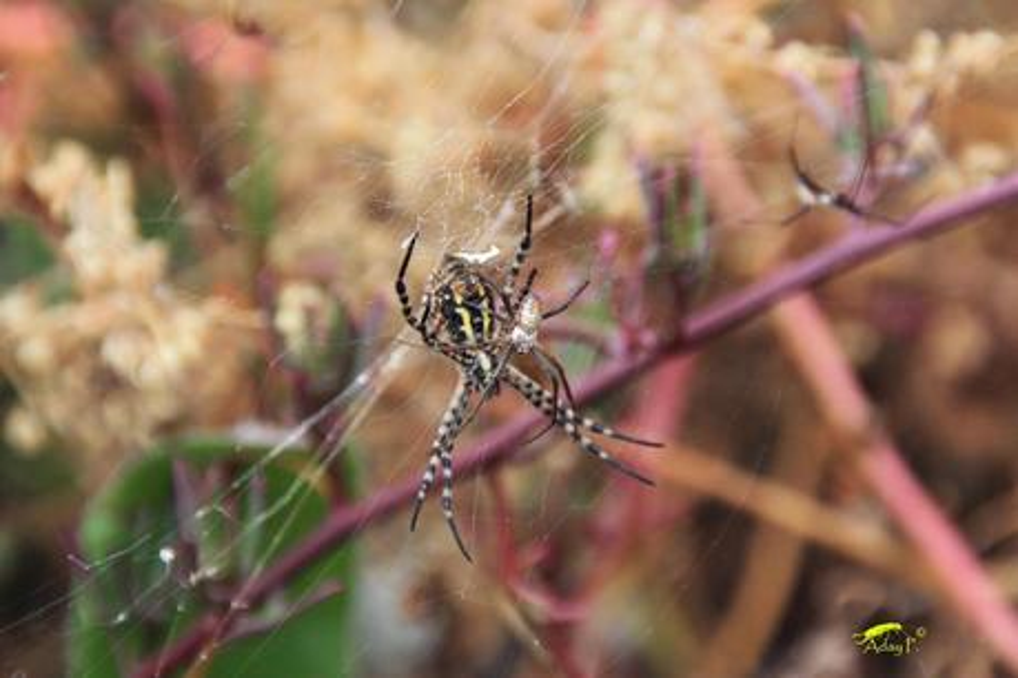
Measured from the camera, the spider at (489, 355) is 32.2 centimeters away.
